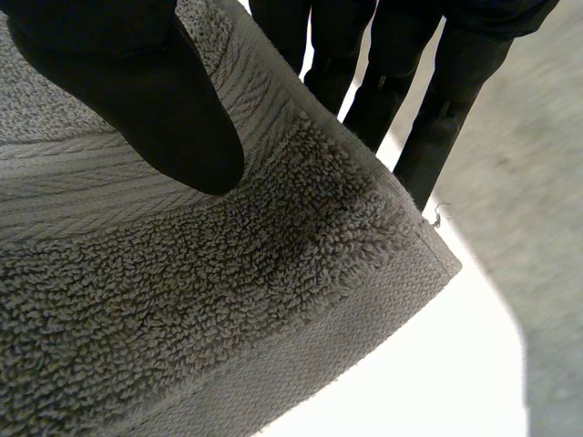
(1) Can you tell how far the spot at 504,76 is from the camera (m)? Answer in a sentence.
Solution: The distance from the camera to the spot at 504,76 is 0.463 m.
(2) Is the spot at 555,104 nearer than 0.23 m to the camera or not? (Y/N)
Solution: N
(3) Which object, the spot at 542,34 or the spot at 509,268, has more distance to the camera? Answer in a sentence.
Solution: Between the spot at 542,34 and the spot at 509,268, the one lying at greater depth is the spot at 509,268.
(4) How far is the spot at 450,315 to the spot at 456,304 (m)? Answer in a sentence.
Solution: In the real scene, the spot at 450,315 and the spot at 456,304 are separated by 0.030 m, point to point.
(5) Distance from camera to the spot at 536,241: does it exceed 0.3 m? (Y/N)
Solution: Y
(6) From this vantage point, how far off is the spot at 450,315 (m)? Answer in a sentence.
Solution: Looking through the camera, the spot at 450,315 is about 0.368 m away.
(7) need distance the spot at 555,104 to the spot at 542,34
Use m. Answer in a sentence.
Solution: In the real scene, the spot at 555,104 and the spot at 542,34 are separated by 0.085 m, point to point.
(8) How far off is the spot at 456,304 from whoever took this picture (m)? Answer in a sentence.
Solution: The range from the camera to the spot at 456,304 is 0.391 m.
